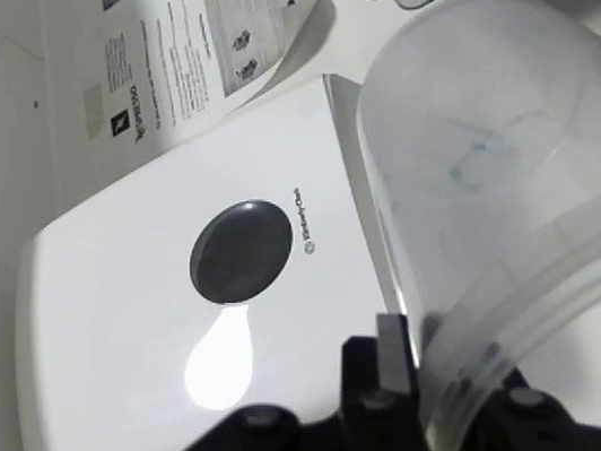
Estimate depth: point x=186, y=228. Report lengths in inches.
22.0 in
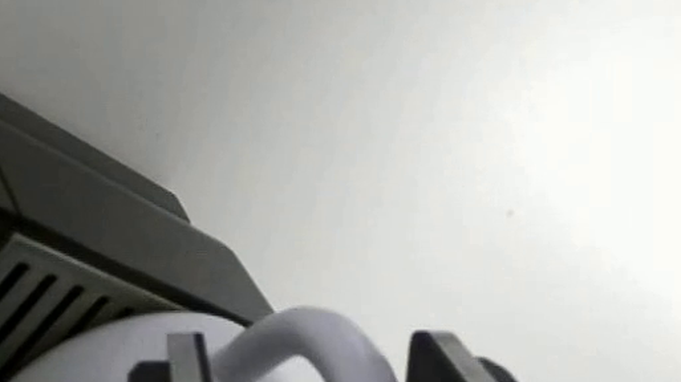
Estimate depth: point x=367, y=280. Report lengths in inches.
14.4 in
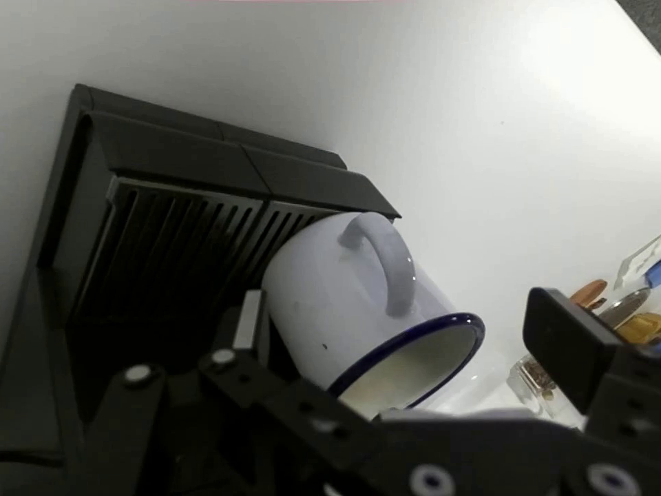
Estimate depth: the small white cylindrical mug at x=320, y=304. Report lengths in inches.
8.4 in
